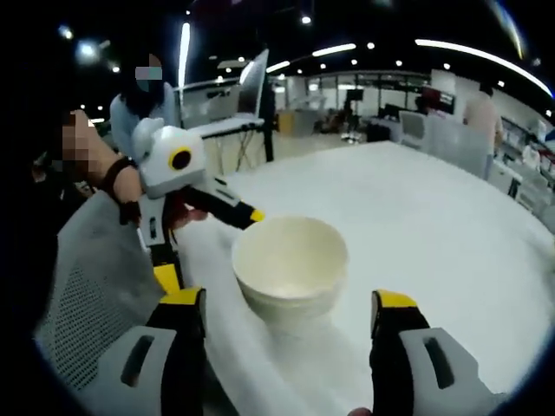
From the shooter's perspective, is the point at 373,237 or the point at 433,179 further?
the point at 433,179

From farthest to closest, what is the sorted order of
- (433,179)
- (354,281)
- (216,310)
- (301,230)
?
(433,179)
(354,281)
(216,310)
(301,230)

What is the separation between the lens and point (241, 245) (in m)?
0.115

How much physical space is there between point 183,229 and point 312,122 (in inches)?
210.06

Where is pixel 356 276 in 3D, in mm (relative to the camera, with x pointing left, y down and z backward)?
(-92, 86, -218)

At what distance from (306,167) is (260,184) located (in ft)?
0.555

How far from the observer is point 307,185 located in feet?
1.473

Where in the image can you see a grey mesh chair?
[78, 286]

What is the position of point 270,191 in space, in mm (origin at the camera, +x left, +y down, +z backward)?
(39, -44, -429)

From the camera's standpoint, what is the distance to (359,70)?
13.121ft

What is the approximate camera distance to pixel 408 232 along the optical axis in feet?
0.920

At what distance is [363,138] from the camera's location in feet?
14.243

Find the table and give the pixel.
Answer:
[452,225]

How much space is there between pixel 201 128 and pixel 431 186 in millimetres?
827

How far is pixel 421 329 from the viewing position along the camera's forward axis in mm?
50

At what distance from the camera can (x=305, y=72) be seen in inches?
181.00

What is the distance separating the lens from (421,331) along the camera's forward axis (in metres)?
0.048

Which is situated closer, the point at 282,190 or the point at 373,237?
the point at 373,237

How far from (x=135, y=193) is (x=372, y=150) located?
87.8 cm
